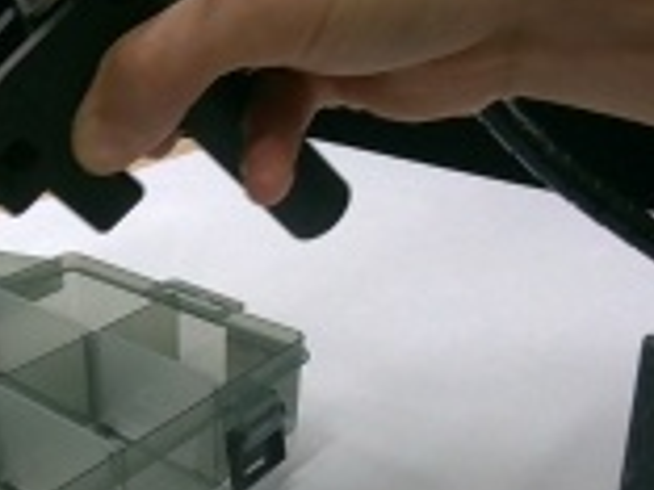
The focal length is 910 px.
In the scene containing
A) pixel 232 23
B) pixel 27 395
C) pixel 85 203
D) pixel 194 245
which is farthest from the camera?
pixel 194 245

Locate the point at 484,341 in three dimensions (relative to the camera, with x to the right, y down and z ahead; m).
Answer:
(0.072, 0.046, 0.435)

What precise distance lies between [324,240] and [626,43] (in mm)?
346

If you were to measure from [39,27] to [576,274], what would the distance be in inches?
14.71

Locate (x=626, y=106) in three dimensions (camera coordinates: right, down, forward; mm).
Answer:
(70, -32, 230)

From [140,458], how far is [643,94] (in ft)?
0.55

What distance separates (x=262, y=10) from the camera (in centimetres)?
19.3

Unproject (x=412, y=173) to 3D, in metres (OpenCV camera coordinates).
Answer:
(0.060, -0.051, 0.691)

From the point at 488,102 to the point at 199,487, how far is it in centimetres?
15.6

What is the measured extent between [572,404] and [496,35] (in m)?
0.21

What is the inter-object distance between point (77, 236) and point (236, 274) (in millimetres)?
115

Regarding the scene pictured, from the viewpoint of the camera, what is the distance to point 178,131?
24.1 centimetres

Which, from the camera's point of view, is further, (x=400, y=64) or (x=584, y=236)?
(x=584, y=236)

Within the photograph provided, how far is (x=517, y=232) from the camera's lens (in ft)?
1.90

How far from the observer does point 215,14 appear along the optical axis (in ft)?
0.64

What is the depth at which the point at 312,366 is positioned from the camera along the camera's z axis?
1.319ft

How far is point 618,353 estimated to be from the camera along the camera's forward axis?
1.413 feet

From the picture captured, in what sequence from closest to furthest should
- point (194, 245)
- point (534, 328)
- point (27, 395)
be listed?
point (27, 395) < point (534, 328) < point (194, 245)

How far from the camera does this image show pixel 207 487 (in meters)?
0.30

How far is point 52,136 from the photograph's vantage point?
20.7 cm

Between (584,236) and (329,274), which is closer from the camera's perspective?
(329,274)

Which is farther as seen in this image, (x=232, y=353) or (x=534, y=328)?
(x=534, y=328)

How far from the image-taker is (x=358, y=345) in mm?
425
